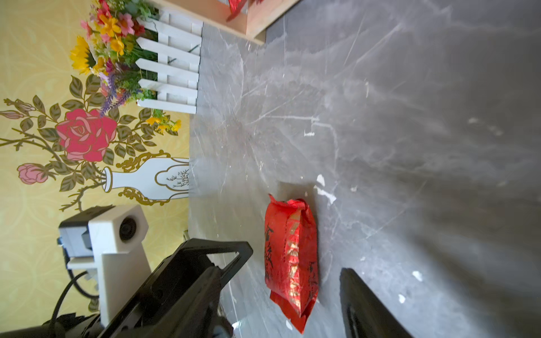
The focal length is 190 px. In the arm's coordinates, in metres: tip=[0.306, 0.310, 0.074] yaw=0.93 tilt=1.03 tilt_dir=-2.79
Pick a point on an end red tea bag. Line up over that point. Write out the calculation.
End red tea bag: pixel (292, 279)
Going straight down, the gripper lands at: (355, 249)
Offset right in the picture ≈ -0.036 m
Offset up in the picture ≈ -0.028 m
Picture right, in the arm's axes = (cos(yaw), sin(yaw)) = (cos(0.93), sin(0.93)) = (0.598, 0.802)
Picture up, in the arm's axes = (-sin(yaw), cos(yaw)) = (-0.802, 0.598)
Move = offset right × picture right + offset up × picture up = -0.036 × (0.598, 0.802) + (-0.028) × (-0.802, 0.598) = (0.001, -0.046) m
Goal = tip + move = (0.306, 0.310) + (0.001, -0.046) = (0.307, 0.264) m
Length of the move = √(0.001² + (-0.046)²) = 0.046 m
Lined up already (within 0.02 m)? 0.046 ≥ 0.02, so no
